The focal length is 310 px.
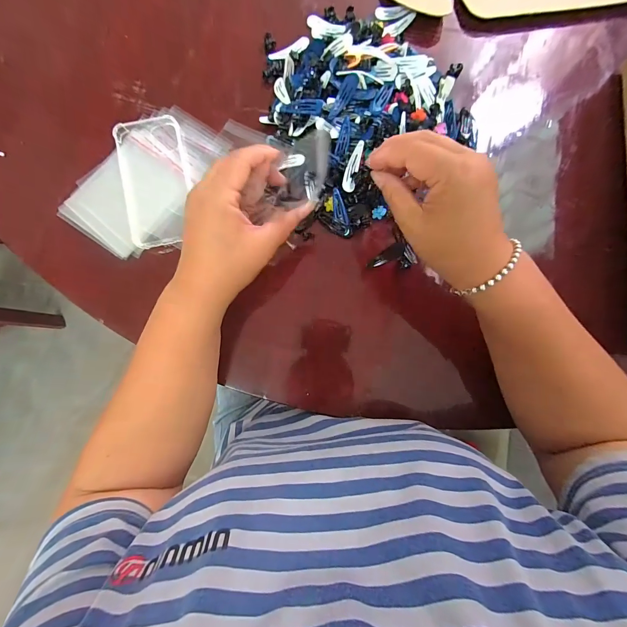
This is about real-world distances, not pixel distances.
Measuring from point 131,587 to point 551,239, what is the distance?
1.850 ft

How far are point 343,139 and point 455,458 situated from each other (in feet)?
0.986

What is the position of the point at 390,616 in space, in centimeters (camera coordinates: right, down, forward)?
(3.7, 14.5, 15.1)

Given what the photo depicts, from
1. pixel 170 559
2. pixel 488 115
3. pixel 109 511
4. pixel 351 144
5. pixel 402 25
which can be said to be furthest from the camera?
pixel 488 115

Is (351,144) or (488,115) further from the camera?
(488,115)

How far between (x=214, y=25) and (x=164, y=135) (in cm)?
13.2

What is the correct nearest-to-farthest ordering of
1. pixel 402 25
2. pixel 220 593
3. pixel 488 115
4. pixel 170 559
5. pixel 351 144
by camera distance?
pixel 220 593
pixel 170 559
pixel 351 144
pixel 402 25
pixel 488 115

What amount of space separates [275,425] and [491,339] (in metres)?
0.229

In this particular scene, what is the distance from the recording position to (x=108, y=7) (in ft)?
1.096

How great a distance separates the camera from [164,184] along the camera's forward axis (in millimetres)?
330

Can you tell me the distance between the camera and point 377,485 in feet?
0.695

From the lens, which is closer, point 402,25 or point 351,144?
point 351,144

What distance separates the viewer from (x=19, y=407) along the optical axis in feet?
3.870

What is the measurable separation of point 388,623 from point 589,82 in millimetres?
548

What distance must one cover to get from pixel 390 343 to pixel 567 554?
0.272 m

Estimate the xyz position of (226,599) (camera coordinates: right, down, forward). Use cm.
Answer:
(-4.5, 15.0, 16.5)

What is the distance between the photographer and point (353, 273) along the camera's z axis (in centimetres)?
41.5

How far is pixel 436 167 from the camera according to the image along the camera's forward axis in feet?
0.685

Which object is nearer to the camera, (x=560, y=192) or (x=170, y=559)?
(x=170, y=559)

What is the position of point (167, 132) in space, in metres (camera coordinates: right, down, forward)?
(-0.157, -0.194, 0.338)

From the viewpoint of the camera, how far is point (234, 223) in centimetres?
24.2

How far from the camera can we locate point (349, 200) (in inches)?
12.75

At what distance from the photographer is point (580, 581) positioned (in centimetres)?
14.8
